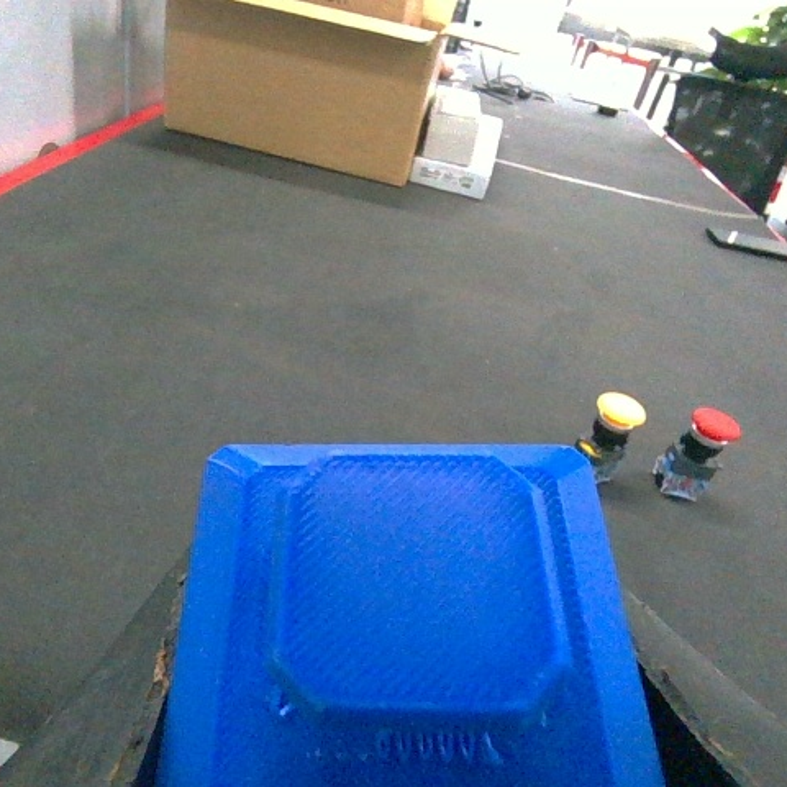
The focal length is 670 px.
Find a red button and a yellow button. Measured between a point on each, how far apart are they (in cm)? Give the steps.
Red button: pixel (714, 425), depth ≈ 54.1 cm
Yellow button: pixel (623, 413), depth ≈ 53.3 cm
Difference across the image ≈ 7.9 cm
Depth difference = 54.1 - 53.3 = 0.8 cm
Straight-line distance = sqrt(difference across the image^2 + depth difference^2) = sqrt(7.9^2 + 0.8^2) = 7.9 cm
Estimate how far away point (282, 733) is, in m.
0.061
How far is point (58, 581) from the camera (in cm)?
41.6
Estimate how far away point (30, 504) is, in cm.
46.1
